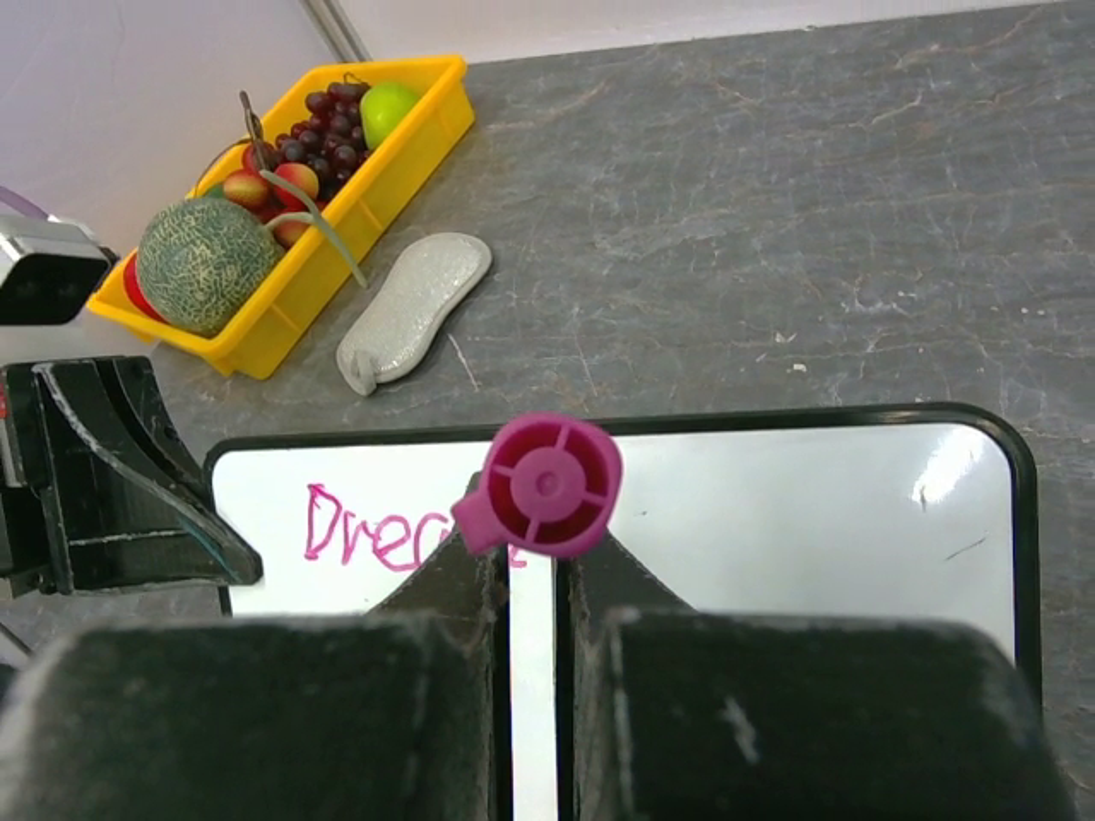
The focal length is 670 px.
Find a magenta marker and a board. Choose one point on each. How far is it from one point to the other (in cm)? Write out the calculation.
Magenta marker: at (548, 486), depth: about 8.2 cm
Board: at (804, 513), depth: about 19.7 cm
Gap in the image plane: about 7.9 cm
Depth gap = 19.7 - 8.2 = 11.5 cm
Distance = sqrt(gap in the image plane^2 + depth gap^2) = sqrt(7.9^2 + 11.5^2) = 14.0 cm
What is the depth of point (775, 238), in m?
0.445
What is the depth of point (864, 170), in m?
0.449
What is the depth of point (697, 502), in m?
0.209
